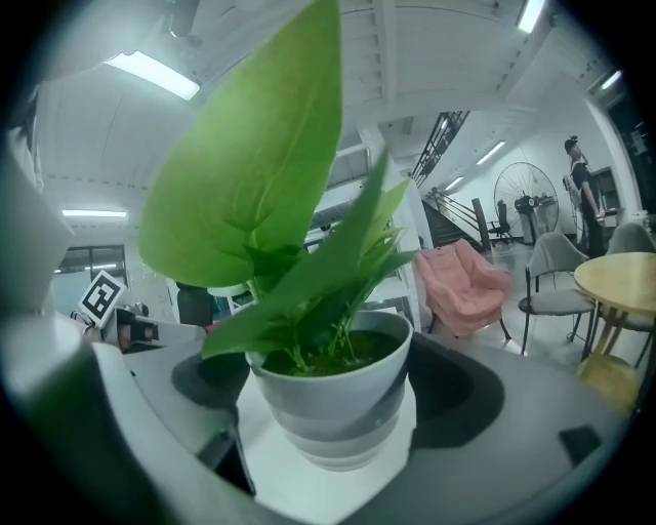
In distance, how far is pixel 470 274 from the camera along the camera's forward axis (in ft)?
3.509

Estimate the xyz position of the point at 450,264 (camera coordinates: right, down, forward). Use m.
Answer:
(1.162, 0.040, 1.226)

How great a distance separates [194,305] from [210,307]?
183mm

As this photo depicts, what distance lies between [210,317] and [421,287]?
1629 mm

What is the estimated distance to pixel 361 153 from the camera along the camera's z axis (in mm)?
1205

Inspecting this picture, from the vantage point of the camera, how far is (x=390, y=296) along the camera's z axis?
1.160 m

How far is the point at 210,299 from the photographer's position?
0.806 meters

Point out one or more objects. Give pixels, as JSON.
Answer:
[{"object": "white pot", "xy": [334, 405]}]

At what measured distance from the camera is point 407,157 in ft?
18.832

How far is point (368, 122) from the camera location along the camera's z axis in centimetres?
150.3

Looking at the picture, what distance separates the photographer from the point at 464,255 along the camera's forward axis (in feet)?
3.793

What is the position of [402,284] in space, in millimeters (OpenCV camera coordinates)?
(674, 222, 1293)

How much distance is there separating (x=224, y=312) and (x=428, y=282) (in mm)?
4289

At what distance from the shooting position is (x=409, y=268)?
1.055 meters

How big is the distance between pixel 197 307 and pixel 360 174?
1.959 meters
